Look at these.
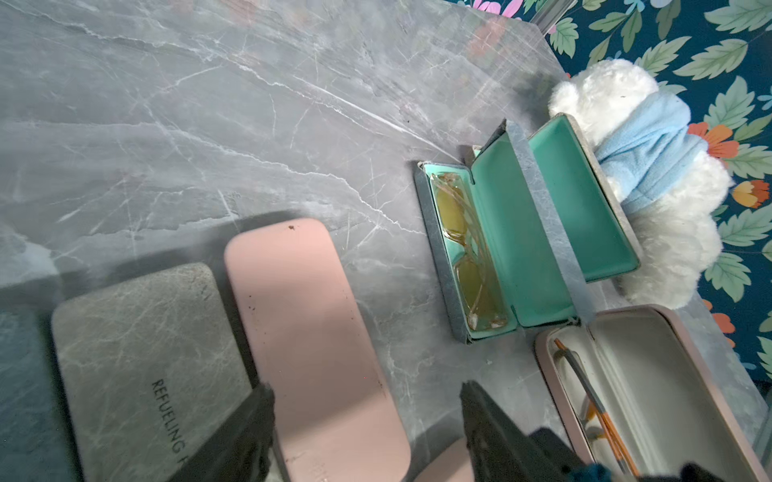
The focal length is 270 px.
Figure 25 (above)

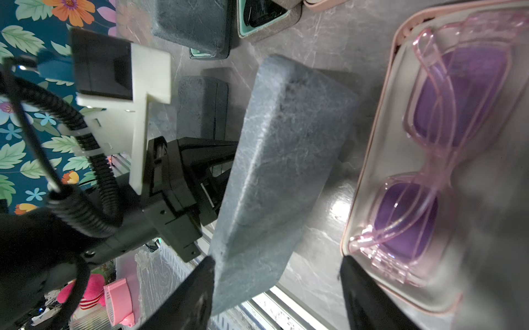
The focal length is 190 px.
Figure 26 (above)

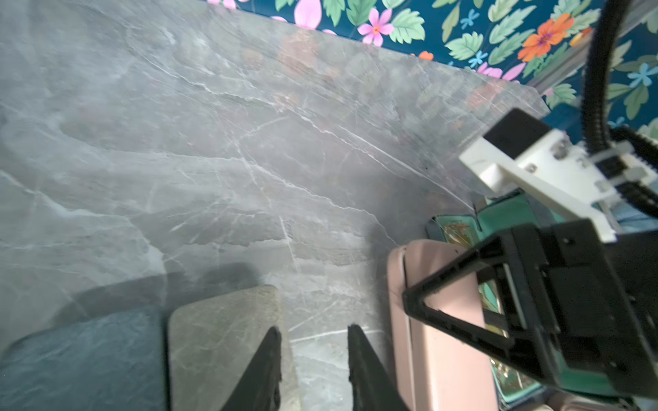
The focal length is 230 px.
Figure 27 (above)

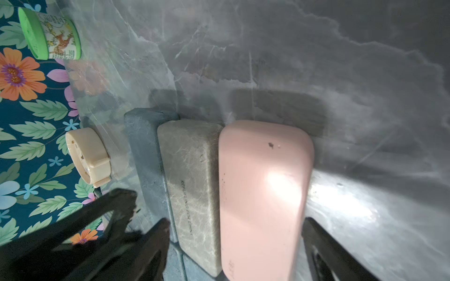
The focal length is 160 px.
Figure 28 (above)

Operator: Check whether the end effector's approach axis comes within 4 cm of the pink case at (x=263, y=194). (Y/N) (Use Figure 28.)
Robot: Y
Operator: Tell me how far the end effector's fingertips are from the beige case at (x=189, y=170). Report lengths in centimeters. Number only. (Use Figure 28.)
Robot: 6.4
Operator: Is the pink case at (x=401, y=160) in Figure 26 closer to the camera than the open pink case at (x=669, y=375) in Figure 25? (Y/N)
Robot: Y
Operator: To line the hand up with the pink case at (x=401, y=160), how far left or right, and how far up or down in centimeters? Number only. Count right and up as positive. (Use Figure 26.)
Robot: +8.8, +3.3
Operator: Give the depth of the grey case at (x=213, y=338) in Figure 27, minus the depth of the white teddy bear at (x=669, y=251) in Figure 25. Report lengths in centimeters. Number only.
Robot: -18.8
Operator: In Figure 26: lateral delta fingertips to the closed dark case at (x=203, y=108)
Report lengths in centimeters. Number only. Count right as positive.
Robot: -7.7
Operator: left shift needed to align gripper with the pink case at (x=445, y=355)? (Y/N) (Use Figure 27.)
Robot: N
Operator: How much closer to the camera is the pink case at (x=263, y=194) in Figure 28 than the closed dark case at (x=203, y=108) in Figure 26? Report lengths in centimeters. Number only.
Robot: 10.0
